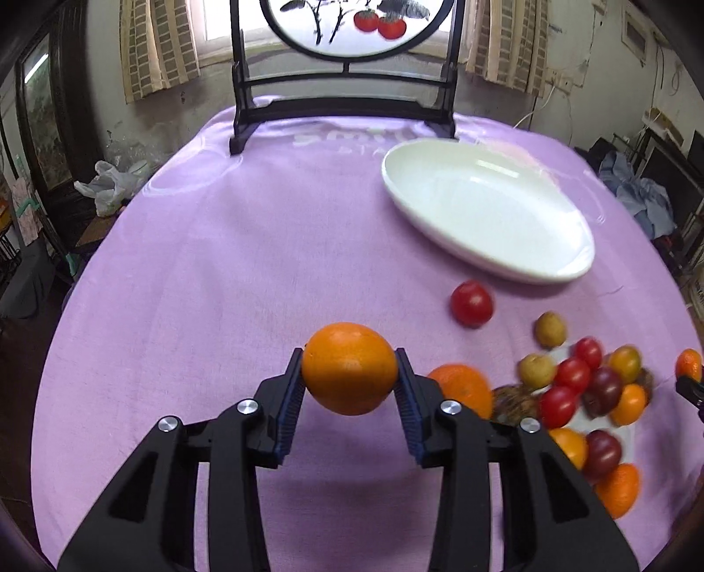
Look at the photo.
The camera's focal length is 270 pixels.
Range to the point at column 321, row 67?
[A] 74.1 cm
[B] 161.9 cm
[A] 74.1 cm
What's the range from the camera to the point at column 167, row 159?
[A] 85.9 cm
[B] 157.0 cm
[A] 85.9 cm
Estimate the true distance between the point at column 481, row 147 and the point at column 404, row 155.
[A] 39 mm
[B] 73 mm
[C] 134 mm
[C] 134 mm
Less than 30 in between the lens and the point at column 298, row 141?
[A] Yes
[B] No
[A] Yes
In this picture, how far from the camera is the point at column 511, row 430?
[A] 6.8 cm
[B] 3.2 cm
[A] 6.8 cm
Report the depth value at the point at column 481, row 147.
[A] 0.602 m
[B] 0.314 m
[B] 0.314 m
